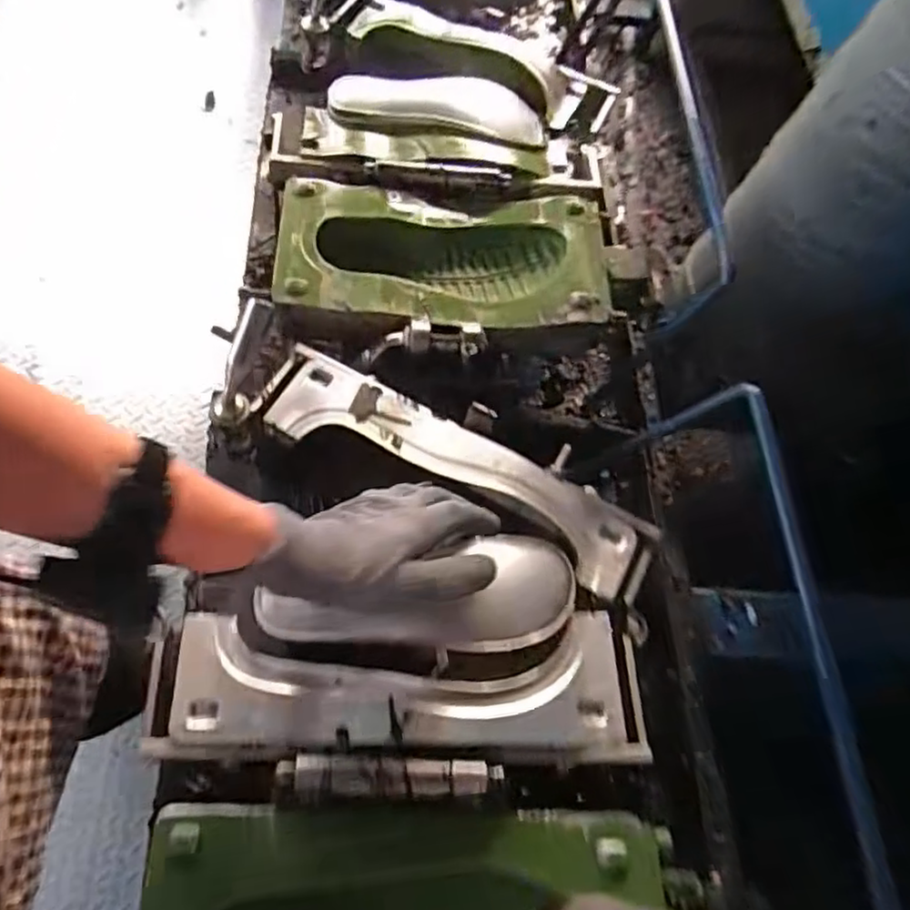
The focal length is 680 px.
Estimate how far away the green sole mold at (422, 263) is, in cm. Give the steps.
Endpoints: (275, 246), (606, 267)
Real span ≈ 34.3 cm
Span in the image = √((606 − 275)² + (267 − 246)²) = 332 px
Distance from the camera = focal length × real span / span in the image = 680 × 34.3 / 332 = 70.3 cm
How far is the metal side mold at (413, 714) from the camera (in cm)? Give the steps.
Endpoints: (152, 685), (637, 685)
Real span ≈ 36.5 cm
Span in the image = 637 − 152 = 485 px
Distance from the camera = focal length × real span / span in the image = 680 × 36.5 / 485 = 51.2 cm
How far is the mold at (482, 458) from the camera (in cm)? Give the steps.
Endpoints: (274, 376), (646, 570)
Real span ≈ 36.9 cm
Span in the image = √((646 − 274)² + (570 − 376)²) = 420 px
Distance from the camera = focal length × real span / span in the image = 680 × 36.9 / 420 = 59.7 cm
